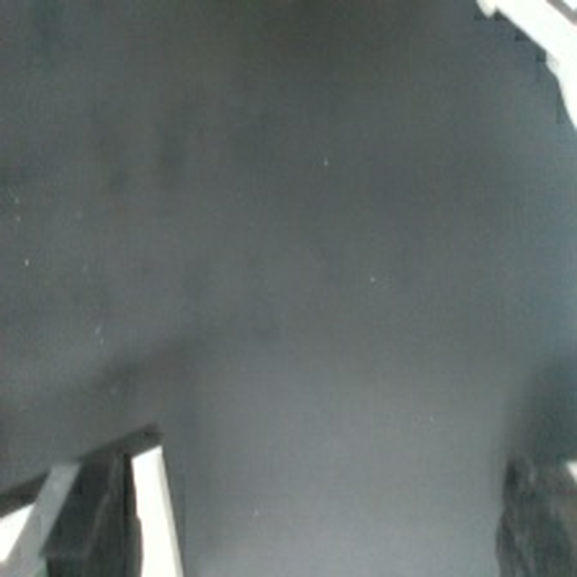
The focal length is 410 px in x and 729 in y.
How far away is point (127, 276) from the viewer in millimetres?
171

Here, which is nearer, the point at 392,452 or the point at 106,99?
the point at 106,99

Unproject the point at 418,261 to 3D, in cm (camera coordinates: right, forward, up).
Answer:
(5.6, 17.9, 0.6)

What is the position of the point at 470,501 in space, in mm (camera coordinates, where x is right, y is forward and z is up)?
(83, 190, -57)

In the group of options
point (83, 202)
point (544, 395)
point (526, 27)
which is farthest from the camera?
point (544, 395)

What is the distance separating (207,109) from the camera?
0.17m

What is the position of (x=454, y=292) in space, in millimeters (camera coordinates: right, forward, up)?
(72, 182, -2)

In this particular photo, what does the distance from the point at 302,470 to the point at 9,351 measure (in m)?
0.13

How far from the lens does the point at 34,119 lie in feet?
0.54

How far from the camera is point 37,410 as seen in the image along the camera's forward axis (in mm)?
172

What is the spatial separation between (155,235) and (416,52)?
11.8 centimetres

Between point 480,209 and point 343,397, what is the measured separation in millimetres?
76

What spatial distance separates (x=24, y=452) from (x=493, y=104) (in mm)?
217

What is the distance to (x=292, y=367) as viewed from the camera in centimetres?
17.9

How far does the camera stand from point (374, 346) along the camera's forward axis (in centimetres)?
18.1

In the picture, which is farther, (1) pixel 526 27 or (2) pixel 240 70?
(2) pixel 240 70

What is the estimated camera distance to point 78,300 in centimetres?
17.0

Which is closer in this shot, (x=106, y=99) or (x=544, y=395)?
(x=106, y=99)

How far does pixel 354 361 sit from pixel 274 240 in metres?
0.05

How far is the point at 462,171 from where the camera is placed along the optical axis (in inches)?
6.99

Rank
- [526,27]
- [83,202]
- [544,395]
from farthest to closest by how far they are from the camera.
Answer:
[544,395], [83,202], [526,27]

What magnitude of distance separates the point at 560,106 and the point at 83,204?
205 mm

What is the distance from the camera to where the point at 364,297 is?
0.587ft
